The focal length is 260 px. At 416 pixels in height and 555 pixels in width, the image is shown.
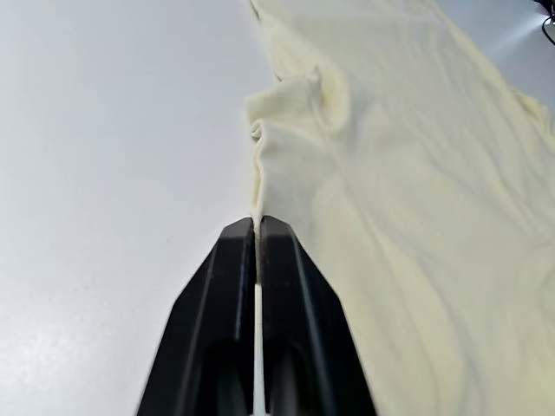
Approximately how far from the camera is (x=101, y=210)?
0.117m

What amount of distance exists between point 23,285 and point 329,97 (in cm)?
20.2

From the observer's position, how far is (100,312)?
103 millimetres

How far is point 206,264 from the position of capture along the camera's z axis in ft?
0.225

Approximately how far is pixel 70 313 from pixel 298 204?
105mm

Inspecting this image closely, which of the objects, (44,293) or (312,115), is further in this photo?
(312,115)

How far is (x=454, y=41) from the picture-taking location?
0.332m

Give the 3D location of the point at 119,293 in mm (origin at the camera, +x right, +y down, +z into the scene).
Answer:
(-63, 30, 106)

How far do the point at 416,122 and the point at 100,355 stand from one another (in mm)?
266

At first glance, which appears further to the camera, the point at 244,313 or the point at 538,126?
the point at 538,126

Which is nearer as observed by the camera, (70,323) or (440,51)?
(70,323)

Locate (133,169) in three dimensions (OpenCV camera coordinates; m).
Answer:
(-0.068, -0.024, 0.127)

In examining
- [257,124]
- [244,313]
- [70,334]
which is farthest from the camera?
[257,124]

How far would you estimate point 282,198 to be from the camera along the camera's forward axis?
127mm

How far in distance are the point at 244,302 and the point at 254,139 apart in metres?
0.112

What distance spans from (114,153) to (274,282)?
0.369ft

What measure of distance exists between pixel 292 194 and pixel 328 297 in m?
0.077

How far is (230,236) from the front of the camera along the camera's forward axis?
0.256 ft

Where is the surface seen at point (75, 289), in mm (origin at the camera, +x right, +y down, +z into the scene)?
(-79, 28, 103)

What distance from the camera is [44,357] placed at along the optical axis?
9.3 centimetres

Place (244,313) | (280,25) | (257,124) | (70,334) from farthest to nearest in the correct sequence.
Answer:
(280,25)
(257,124)
(70,334)
(244,313)

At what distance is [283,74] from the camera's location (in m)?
0.191

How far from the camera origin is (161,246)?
11.6 cm
